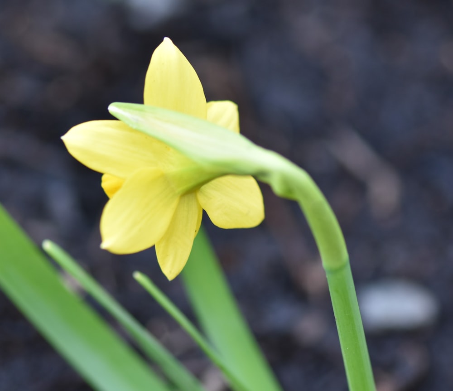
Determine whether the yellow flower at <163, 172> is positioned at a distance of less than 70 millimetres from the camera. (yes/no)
No.
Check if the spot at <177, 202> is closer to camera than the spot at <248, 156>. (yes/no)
No.
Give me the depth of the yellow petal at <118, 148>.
170 millimetres.
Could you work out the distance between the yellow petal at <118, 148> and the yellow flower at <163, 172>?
12 millimetres.
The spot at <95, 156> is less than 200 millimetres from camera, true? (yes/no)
Yes.
